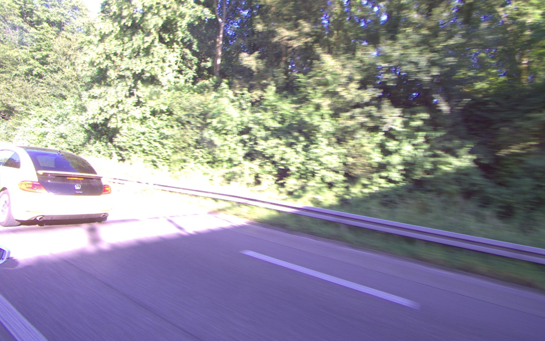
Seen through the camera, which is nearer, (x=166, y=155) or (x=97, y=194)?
(x=97, y=194)

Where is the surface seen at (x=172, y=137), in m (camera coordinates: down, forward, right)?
(-2.35, 16.76, -6.07)

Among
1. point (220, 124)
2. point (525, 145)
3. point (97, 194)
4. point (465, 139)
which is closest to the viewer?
point (97, 194)

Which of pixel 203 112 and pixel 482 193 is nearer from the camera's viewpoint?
pixel 482 193

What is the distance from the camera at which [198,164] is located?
15363 mm

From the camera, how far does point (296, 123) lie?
39.3ft

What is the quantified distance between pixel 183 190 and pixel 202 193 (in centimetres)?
105

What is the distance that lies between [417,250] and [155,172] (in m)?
14.9

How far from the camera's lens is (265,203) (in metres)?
9.49

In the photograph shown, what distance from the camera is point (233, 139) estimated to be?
1509 centimetres

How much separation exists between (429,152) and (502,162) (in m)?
2.55

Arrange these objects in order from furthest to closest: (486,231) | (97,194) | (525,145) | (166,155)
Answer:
1. (166,155)
2. (525,145)
3. (486,231)
4. (97,194)

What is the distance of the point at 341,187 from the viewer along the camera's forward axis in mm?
11532

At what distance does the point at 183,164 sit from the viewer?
15621mm

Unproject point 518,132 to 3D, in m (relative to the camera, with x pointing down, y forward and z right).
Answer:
(-1.45, 9.24, 8.07)

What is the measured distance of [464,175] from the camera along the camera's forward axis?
31.8 feet

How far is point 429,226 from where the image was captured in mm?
8493

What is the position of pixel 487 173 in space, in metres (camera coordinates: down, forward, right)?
(-0.18, 10.78, 8.22)

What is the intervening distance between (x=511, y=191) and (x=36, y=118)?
37.0 m

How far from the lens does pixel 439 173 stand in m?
9.46

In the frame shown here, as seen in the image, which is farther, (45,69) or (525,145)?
(45,69)

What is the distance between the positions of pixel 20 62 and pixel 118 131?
2407 cm

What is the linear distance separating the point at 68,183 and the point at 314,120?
888 cm
